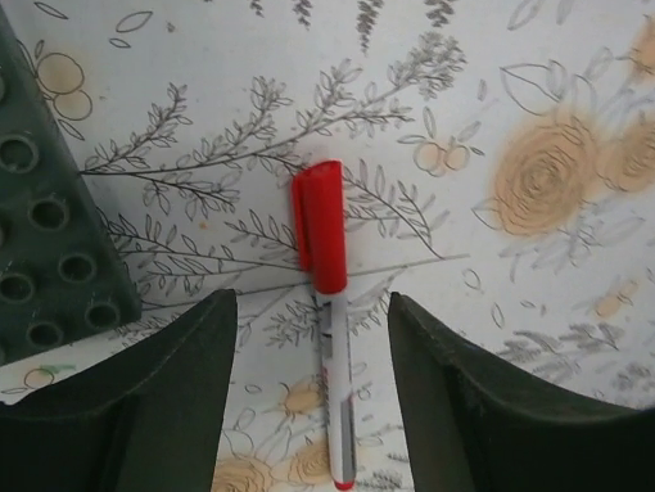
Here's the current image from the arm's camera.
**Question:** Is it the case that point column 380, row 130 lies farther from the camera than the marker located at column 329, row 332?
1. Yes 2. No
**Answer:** 2

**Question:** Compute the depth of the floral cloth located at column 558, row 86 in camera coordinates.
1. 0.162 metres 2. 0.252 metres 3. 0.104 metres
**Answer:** 1

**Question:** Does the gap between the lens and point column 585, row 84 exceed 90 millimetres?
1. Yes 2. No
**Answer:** 1

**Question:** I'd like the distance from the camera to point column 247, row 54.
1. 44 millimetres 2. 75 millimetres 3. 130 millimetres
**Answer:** 3

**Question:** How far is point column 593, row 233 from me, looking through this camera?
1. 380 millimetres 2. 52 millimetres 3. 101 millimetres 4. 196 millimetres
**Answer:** 4

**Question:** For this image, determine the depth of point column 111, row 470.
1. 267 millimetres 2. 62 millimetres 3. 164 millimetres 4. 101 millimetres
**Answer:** 2

